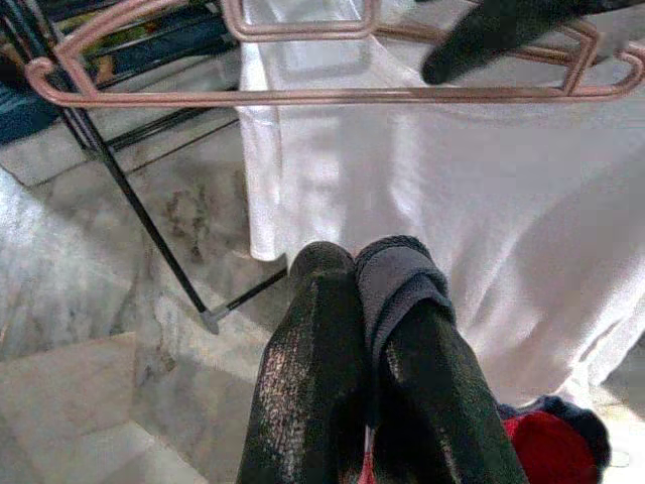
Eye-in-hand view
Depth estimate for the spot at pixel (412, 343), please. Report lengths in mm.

~63 mm

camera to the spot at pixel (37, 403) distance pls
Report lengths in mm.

~789 mm

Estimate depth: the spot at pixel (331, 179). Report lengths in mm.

~462 mm

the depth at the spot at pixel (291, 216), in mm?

~543 mm

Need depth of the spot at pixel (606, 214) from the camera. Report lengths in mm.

~301 mm

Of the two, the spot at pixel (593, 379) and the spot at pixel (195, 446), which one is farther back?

The spot at pixel (195, 446)

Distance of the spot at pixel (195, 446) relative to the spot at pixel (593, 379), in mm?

~631 mm

